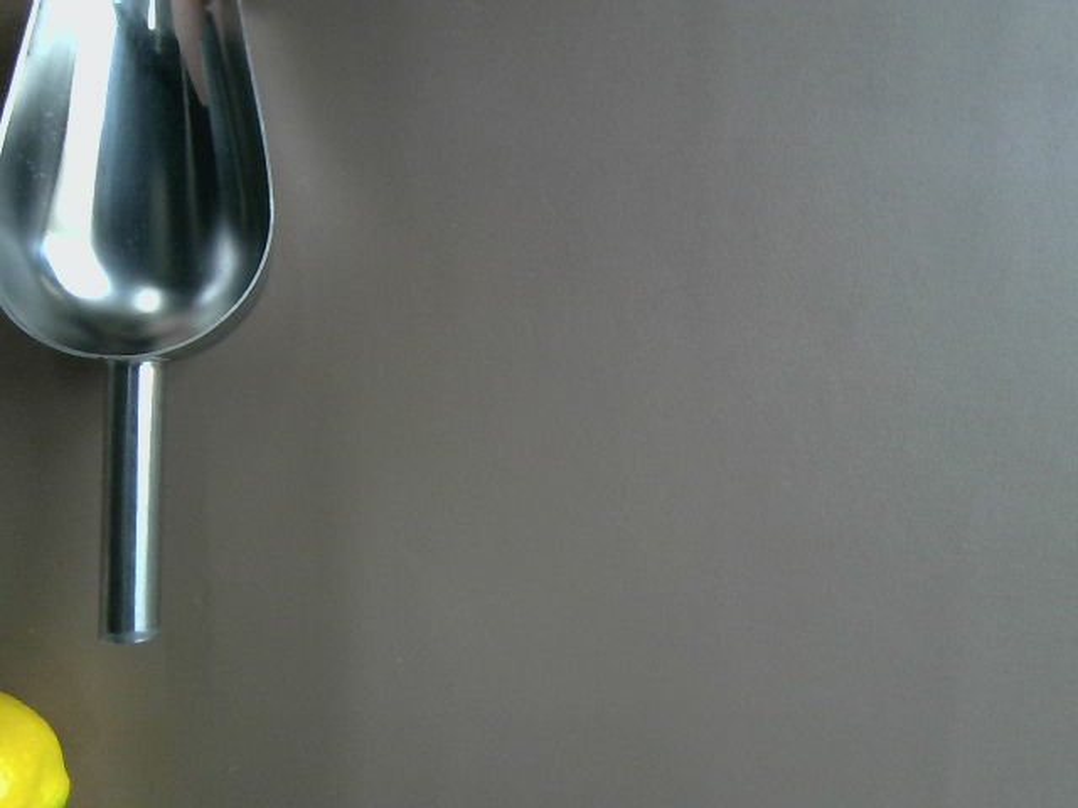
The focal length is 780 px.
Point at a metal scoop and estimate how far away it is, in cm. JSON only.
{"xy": [137, 202], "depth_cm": 28.3}
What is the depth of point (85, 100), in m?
0.277
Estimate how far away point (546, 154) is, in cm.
30.9
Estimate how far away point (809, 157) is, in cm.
31.6
